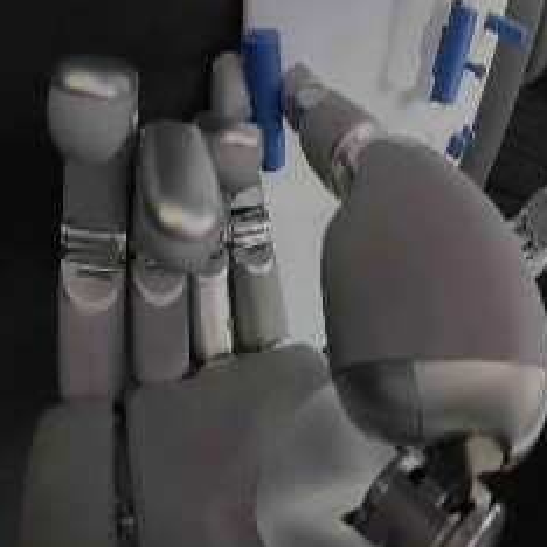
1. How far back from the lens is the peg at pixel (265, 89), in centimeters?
11.9 centimetres
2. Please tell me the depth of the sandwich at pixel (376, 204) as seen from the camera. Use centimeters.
Not in the image
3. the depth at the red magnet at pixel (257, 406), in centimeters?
Not found
